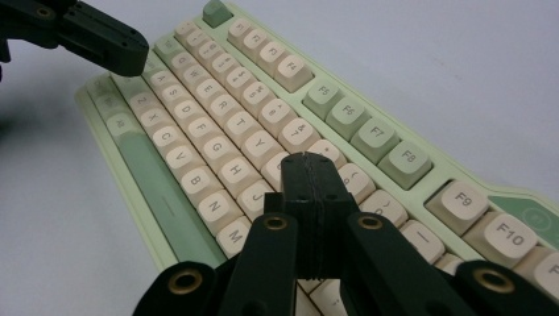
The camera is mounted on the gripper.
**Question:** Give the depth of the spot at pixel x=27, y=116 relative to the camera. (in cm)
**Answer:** Approximately 23.3 centimeters.

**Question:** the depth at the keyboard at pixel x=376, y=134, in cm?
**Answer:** Approximately 13.9 centimeters.

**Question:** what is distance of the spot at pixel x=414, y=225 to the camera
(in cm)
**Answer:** Approximately 11.6 centimeters.

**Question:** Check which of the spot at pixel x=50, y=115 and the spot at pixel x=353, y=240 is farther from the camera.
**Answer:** The spot at pixel x=50, y=115.

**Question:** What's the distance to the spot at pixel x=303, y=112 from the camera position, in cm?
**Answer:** Approximately 16.3 centimeters.

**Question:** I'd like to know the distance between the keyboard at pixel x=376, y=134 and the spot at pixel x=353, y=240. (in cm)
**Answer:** Approximately 8.4 centimeters.

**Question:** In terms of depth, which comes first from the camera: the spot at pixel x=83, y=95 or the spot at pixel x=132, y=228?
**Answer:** The spot at pixel x=132, y=228.

